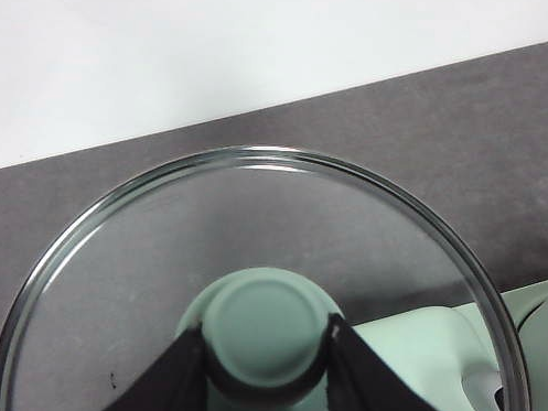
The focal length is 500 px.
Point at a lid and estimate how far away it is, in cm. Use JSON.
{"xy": [105, 299], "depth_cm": 48.4}
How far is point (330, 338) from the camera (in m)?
0.108
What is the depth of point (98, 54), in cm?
49.6
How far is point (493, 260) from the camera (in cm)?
51.3
